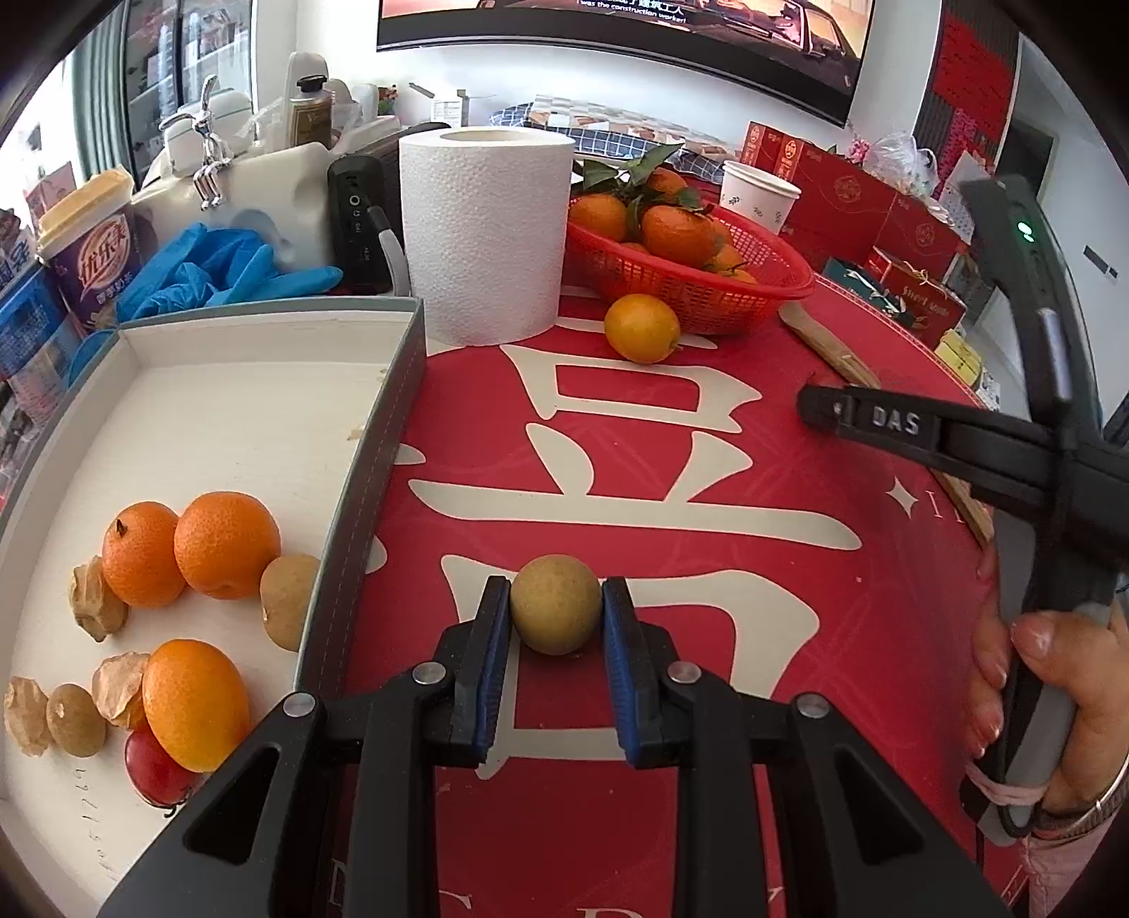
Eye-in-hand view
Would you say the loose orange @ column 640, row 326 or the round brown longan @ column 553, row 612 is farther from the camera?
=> the loose orange
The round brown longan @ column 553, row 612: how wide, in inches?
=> 0.9 in
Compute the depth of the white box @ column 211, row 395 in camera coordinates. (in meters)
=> 0.163 m
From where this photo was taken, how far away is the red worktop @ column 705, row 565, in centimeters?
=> 14.3 cm
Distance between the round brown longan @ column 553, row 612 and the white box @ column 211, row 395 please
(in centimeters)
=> 19.6 cm
